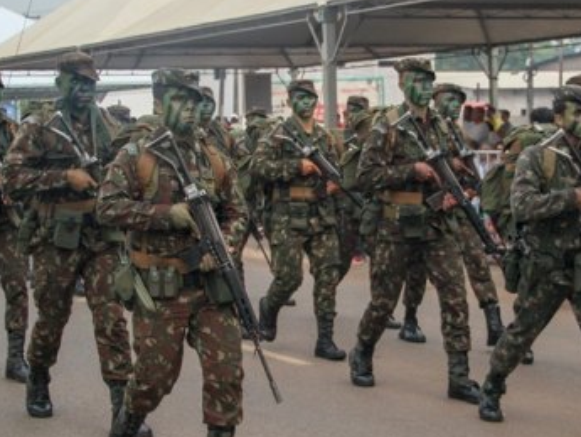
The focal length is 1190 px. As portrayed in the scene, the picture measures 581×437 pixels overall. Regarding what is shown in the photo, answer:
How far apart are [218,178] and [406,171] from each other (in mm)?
1838

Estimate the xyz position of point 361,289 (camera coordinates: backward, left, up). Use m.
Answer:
(-12.12, -0.72, -0.72)

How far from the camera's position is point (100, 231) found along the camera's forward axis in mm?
6357

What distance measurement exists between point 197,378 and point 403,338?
1910mm

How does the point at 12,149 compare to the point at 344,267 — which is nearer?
the point at 12,149

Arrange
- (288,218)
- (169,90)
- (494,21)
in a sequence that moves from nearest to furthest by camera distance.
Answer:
1. (169,90)
2. (288,218)
3. (494,21)

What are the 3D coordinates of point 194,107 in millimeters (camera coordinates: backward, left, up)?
(-5286, 421, 489)

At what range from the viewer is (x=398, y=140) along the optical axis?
7.14m

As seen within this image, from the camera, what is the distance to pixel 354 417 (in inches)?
258

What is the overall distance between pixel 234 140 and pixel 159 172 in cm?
722

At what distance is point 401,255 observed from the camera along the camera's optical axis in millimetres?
7074

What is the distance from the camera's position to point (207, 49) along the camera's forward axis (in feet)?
71.0

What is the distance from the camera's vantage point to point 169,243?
5227mm

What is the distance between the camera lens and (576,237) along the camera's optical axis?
19.0 feet

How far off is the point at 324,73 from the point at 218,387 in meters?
10.1

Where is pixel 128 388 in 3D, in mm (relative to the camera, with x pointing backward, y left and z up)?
(-5515, 741, -782)

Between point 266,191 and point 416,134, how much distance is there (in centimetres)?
236

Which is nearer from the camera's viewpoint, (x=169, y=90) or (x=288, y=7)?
(x=169, y=90)

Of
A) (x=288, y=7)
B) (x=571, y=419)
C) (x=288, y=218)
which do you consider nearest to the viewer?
(x=571, y=419)

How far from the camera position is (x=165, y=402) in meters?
7.12

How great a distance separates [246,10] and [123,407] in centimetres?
1105

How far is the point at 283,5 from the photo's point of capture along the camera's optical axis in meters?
15.1

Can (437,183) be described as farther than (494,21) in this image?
No
